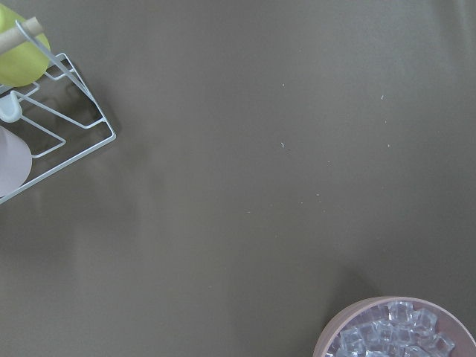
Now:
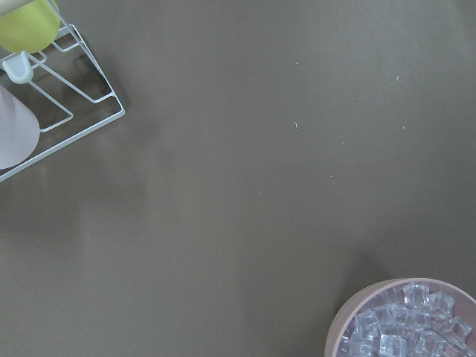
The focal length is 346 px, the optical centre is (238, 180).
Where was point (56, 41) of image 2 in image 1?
[48, 70]
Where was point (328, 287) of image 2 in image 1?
[316, 303]
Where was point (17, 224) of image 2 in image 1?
[13, 248]
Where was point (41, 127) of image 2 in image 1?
[34, 153]
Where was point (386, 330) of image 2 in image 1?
[371, 346]
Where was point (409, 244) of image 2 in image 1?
[395, 259]
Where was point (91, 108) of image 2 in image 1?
[83, 133]
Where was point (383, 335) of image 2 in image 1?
[368, 352]
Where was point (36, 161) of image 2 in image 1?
[31, 186]
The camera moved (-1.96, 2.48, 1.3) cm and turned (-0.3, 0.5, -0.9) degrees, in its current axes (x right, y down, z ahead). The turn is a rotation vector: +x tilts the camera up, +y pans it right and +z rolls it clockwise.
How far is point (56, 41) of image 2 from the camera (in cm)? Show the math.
In image 1: (48, 70)
Lens distortion: small
Corrected for the turn = (48, 70) rotated by (0.3, -0.5, 0.9) degrees = (46, 64)
Shift in y = 64 - 41 = 23 px
Pixels from centre = 64 - 180 = -116 px
Depth = (focal length * move down - pixels from centre * move ahead) / shift = (346 * 2.48 - (-116) * 1.3) / 23 = (858.08 - (-150.8)) / 23 = 1008.88 / 23 = 43.9 cm
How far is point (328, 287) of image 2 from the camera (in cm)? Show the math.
In image 1: (316, 303)
Lens distortion: small
Corrected for the turn = (316, 303) rotated by (0.3, -0.5, 0.9) degrees = (311, 302)
Shift in x = 311 - 328 = -17 px
Pixels from centre = 311 - 238 = 73 px
Depth = (focal length * move right - pixels from centre * move ahead) / shift = (346 * (-1.96) - 73 * 1.3) / (-17) = (-678.16 - 94.9) / (-17) = -773.06 / (-17) = 45.5 cm
